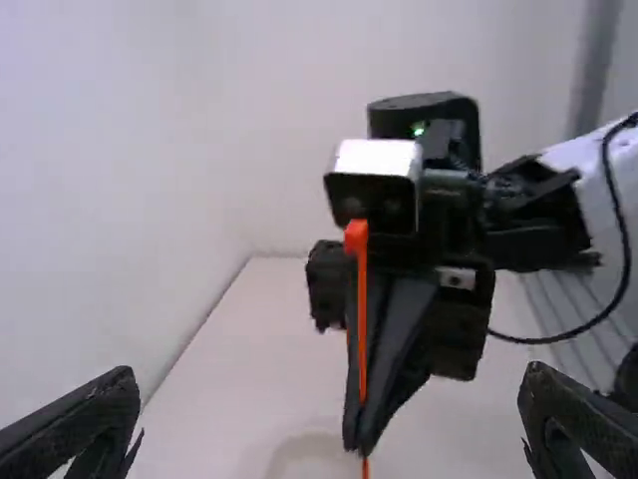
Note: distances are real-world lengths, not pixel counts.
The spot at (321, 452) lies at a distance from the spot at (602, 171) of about 0.469m.
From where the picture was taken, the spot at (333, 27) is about 0.781m away.
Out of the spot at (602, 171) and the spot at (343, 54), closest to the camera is the spot at (602, 171).
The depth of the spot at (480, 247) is 0.260m.
